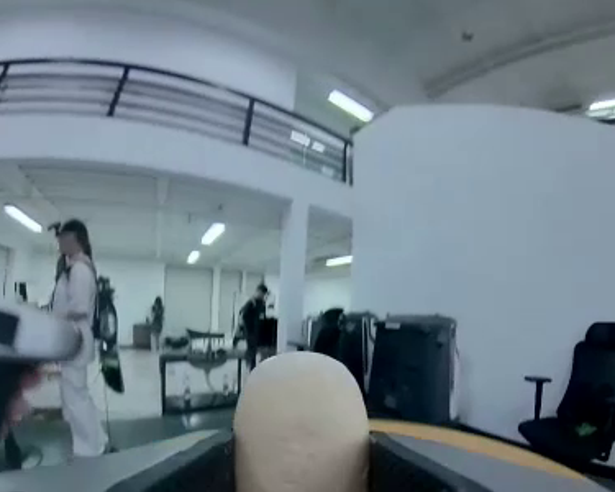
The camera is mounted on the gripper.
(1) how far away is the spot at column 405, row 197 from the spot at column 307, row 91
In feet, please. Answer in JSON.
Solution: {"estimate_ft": 12.2}
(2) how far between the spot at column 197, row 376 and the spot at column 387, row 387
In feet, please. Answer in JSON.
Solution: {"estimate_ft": 6.4}
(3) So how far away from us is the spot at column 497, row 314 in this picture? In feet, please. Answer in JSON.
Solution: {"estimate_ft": 5.3}
